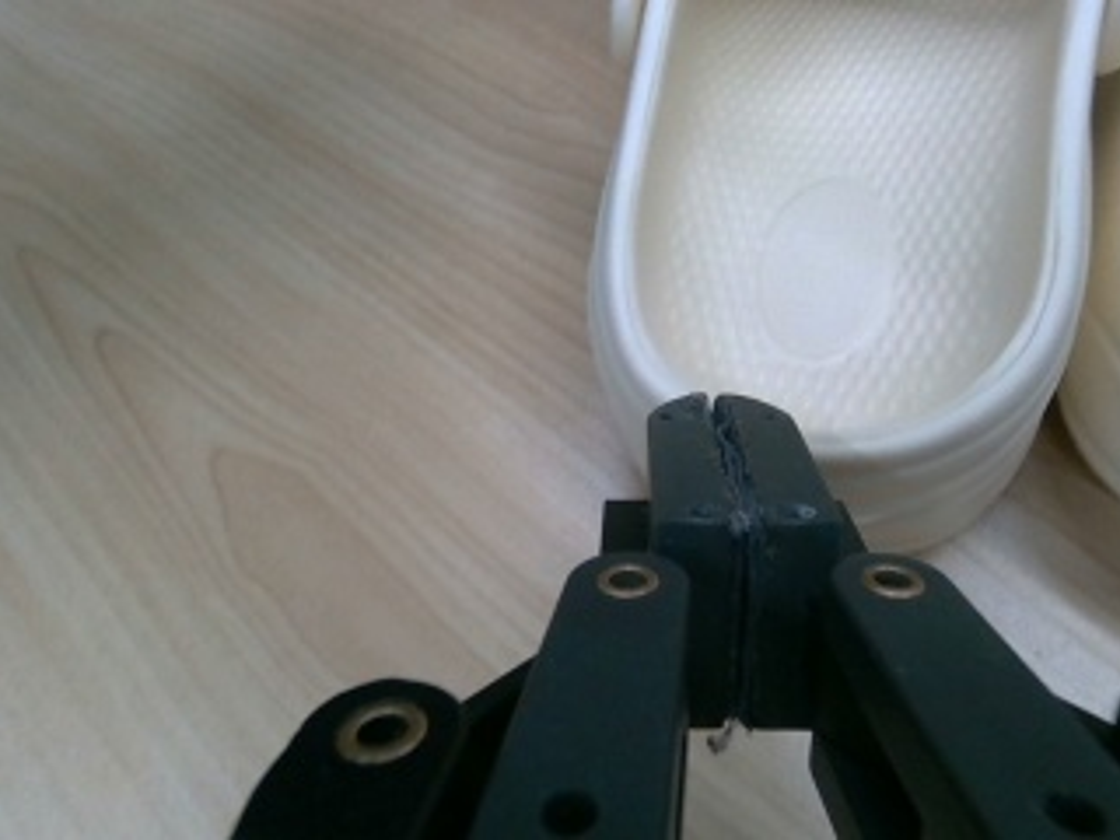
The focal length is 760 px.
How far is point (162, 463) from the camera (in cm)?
18.1
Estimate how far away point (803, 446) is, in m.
0.089
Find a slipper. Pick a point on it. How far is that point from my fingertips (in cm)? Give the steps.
Where the fingertips would meet: at (713, 463), depth ≈ 11.2 cm
Slipper: at (785, 232), depth ≈ 14.4 cm
Forward = object depth − fingertip depth = 14.4 − 11.2 = 3.2 cm
Right of the fingertips ≈ 1.6 cm
Down from the fingertips ≈ -4.2 cm
Straight-line distance = √(forward² + right² + down²) = √(3.2² + 1.6² + (-4.2)²) = 5.5 cm
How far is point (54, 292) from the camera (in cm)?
21.2
